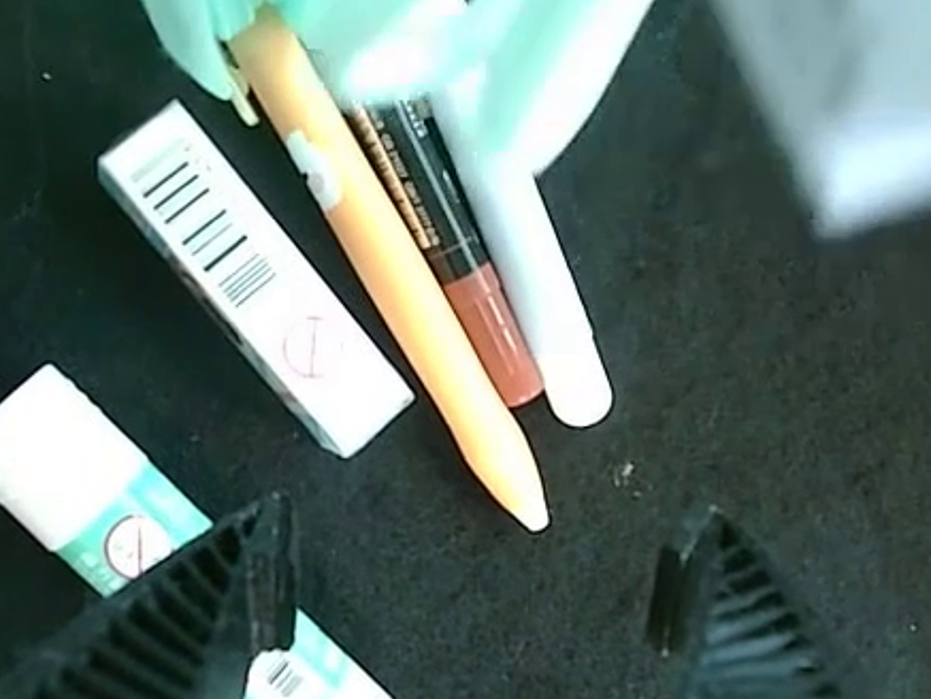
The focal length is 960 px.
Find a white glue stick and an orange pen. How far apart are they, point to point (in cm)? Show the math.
White glue stick: at (60, 461), depth ≈ 15.6 cm
Orange pen: at (395, 263), depth ≈ 17.1 cm
Offset across the image ≈ 6.5 cm
Depth offset = 17.1 − 15.6 = 1.5 cm
Straight-line distance = √(offset across the image² + depth offset²) = √(6.5² + 1.5²) = 6.7 cm
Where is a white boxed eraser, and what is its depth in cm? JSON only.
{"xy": [258, 286], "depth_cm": 16.1}
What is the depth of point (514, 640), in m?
0.19
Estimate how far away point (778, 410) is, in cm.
20.9
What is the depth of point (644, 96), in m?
0.20
